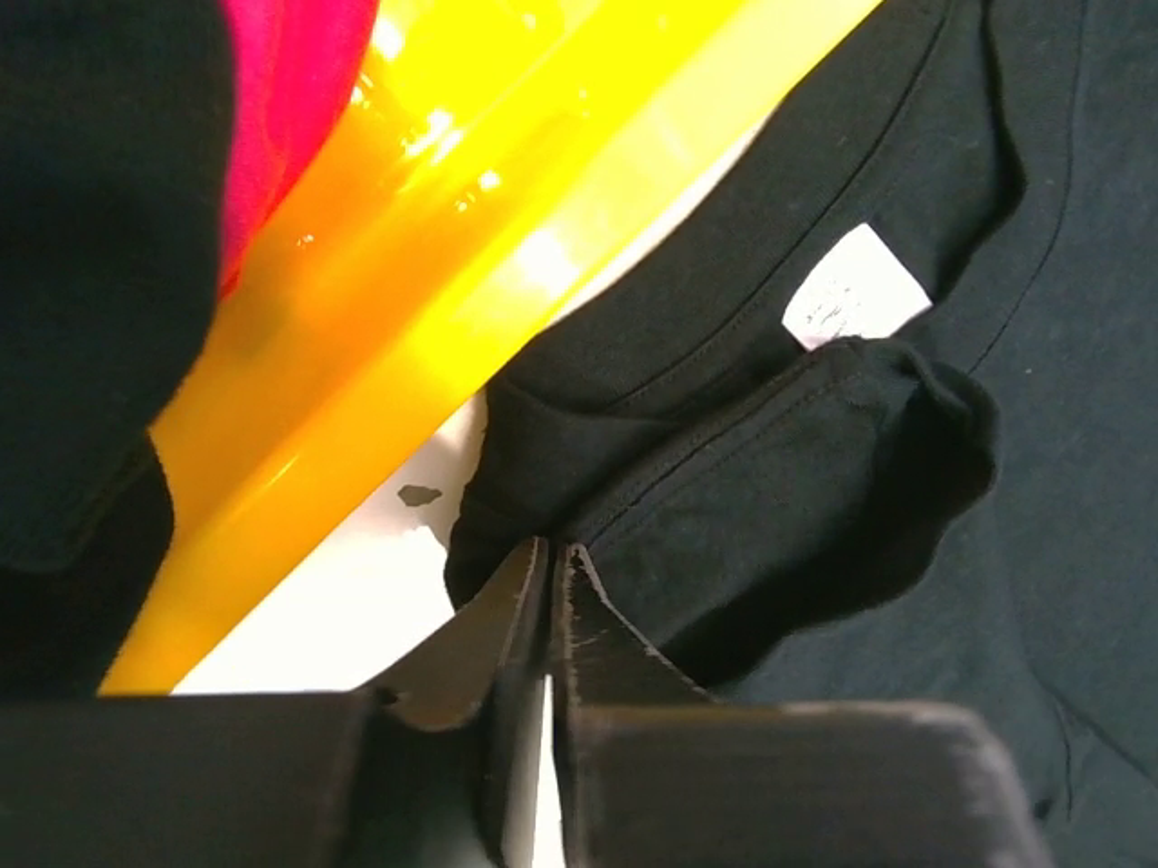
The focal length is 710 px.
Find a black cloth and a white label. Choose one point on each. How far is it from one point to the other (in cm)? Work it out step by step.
Black cloth: at (818, 523), depth ≈ 18.8 cm
White label: at (858, 293), depth ≈ 17.3 cm
Offset across the image ≈ 5.8 cm
Depth offset = 18.8 − 17.3 = 1.5 cm
Straight-line distance = √(offset across the image² + depth offset²) = √(5.8² + 1.5²) = 6.0 cm
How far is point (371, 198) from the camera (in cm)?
12.7
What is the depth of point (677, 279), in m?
0.159
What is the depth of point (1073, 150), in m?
0.176
